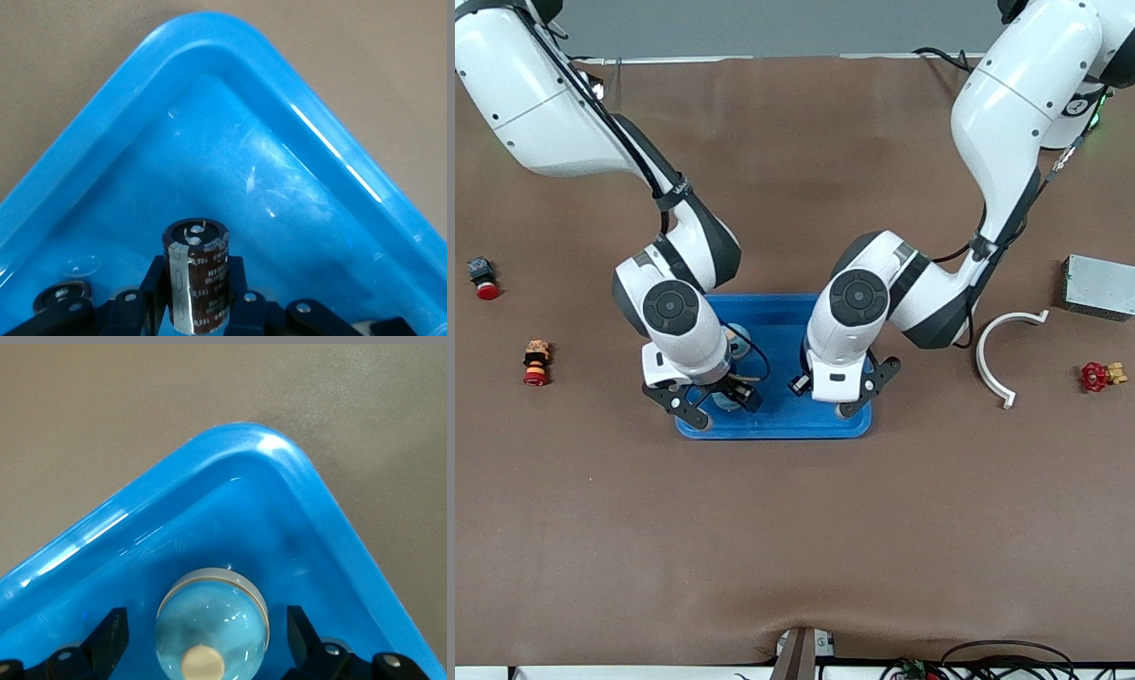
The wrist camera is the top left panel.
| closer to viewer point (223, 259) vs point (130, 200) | point (223, 259) |
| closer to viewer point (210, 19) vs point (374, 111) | point (210, 19) |
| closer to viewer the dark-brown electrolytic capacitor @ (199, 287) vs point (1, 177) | dark-brown electrolytic capacitor @ (199, 287) |
